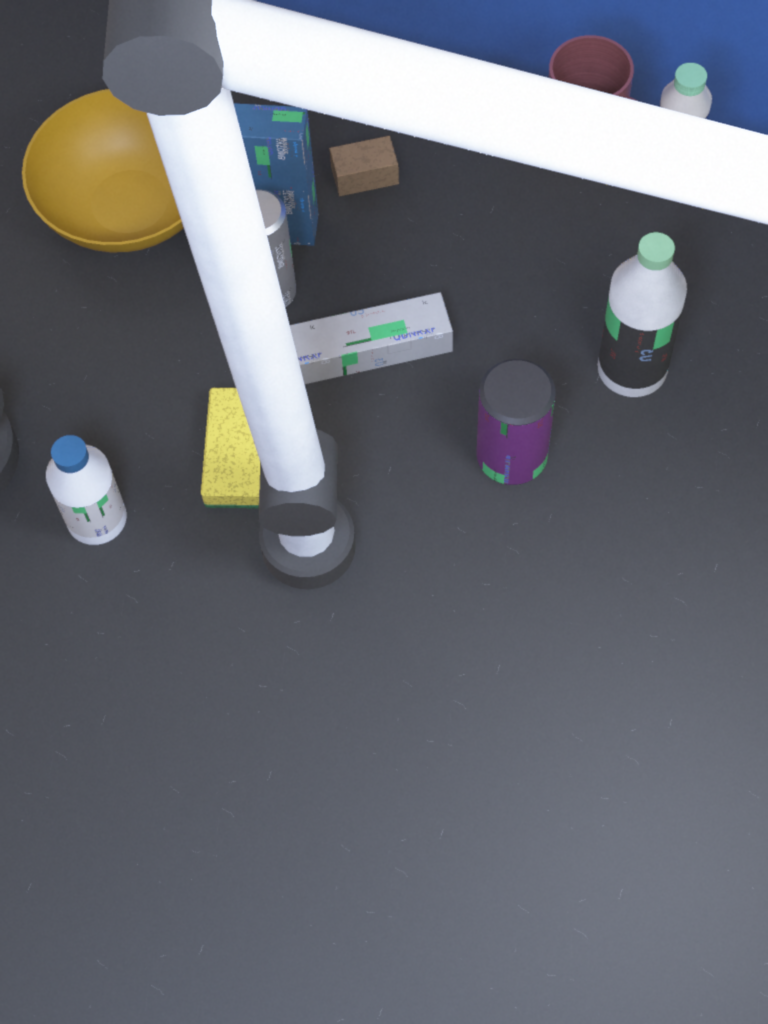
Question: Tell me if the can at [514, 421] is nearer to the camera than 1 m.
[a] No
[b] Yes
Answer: [a] No

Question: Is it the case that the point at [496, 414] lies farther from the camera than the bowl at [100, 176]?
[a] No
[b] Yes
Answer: [a] No

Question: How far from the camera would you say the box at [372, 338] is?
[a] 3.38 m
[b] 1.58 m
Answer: [b] 1.58 m

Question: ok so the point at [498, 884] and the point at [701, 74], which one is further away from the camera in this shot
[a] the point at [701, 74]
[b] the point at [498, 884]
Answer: [a] the point at [701, 74]

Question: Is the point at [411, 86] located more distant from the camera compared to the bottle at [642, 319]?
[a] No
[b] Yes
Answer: [a] No

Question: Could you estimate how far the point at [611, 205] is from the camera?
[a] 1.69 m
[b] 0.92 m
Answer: [a] 1.69 m

